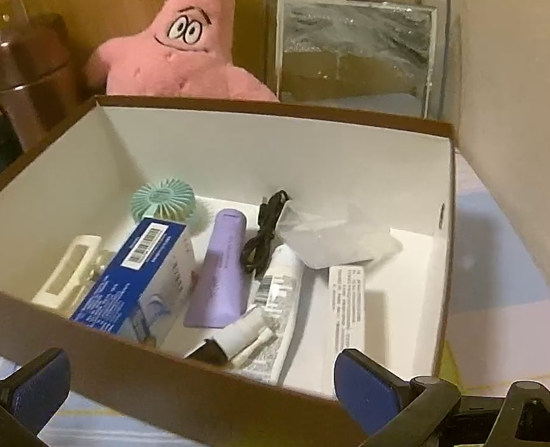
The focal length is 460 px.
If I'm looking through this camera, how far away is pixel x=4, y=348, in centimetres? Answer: 30.7
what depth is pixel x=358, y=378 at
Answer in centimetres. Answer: 11.8
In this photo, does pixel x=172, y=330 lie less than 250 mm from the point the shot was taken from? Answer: No
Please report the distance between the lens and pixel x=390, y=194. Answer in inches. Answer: 15.5
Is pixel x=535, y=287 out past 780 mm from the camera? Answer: No
